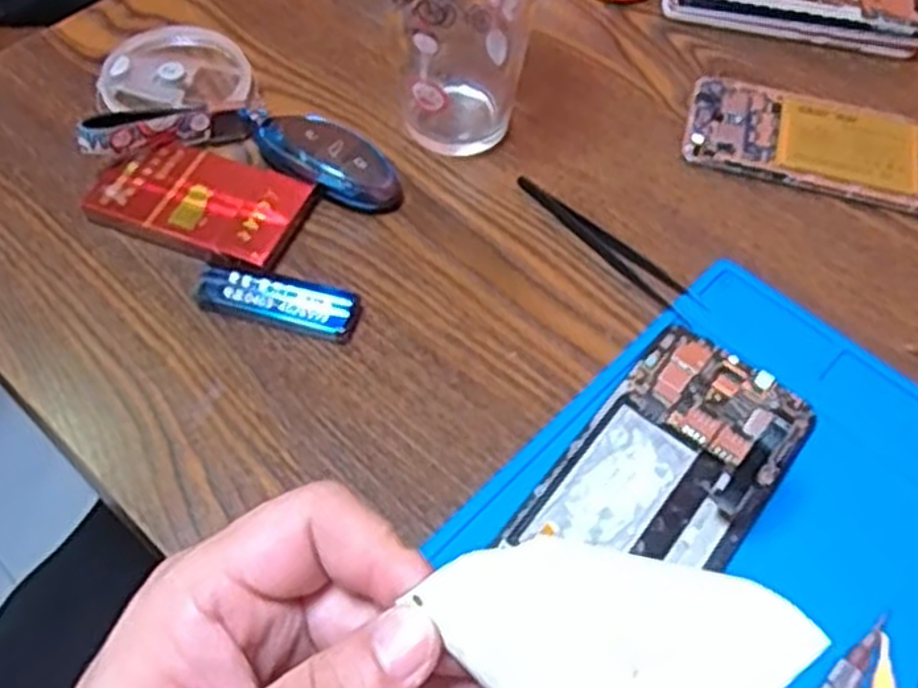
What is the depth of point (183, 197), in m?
0.462
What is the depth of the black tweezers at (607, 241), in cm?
46.2
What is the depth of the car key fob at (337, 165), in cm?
48.4
